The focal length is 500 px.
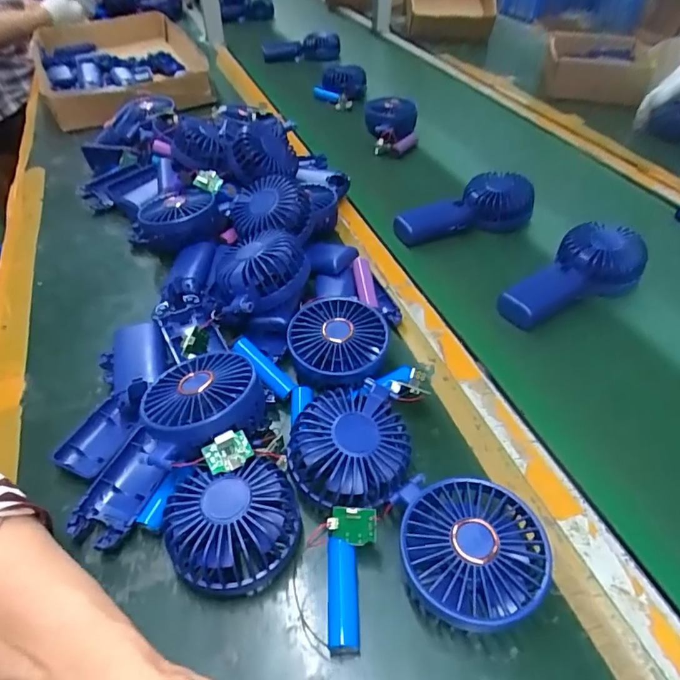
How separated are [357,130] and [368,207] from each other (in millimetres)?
187

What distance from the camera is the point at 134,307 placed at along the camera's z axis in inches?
21.17

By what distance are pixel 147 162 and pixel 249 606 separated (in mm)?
661

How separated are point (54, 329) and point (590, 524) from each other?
51.4 cm

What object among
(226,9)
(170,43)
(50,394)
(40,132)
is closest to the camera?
(50,394)

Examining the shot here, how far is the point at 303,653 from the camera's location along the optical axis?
298 mm

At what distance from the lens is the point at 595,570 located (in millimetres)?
323

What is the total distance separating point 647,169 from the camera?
753 millimetres

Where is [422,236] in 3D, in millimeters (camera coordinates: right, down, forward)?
(103, -129, 624)

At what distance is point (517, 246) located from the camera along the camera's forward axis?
62.8 centimetres

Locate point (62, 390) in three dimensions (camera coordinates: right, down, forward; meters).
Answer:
(-0.245, 0.044, 0.440)

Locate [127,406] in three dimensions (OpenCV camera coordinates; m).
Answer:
(-0.175, 0.055, 0.411)

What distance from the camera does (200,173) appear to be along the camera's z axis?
0.606 m

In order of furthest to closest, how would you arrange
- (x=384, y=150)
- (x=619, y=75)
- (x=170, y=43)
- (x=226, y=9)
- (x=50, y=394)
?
(x=226, y=9) → (x=170, y=43) → (x=619, y=75) → (x=384, y=150) → (x=50, y=394)

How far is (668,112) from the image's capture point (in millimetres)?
860

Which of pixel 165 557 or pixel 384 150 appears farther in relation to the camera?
pixel 384 150

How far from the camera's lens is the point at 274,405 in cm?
42.3

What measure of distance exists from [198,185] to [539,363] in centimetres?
44.3

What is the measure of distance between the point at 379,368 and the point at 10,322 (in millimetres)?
405

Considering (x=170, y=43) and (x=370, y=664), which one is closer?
(x=370, y=664)

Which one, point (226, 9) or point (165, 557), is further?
point (226, 9)

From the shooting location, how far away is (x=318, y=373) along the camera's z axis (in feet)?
1.360

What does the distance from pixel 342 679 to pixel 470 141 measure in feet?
2.864
